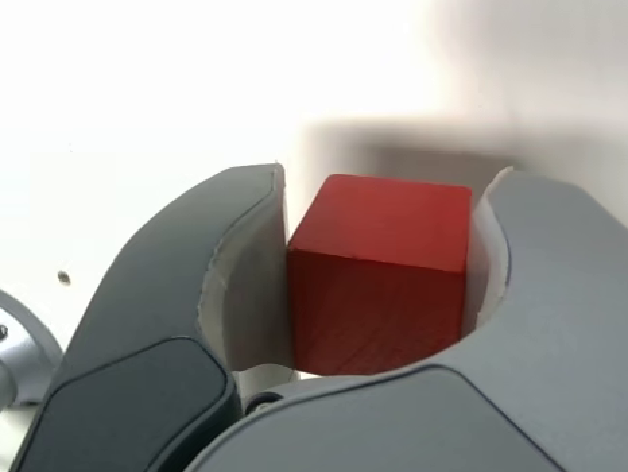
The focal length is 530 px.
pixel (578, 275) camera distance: 7.6 cm.
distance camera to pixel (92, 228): 26.2 cm.
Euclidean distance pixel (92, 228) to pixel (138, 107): 7.8 cm.
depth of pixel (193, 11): 19.0 cm.
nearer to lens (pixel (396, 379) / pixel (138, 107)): Pixel (396, 379).
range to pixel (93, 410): 6.6 cm.
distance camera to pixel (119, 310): 7.9 cm.
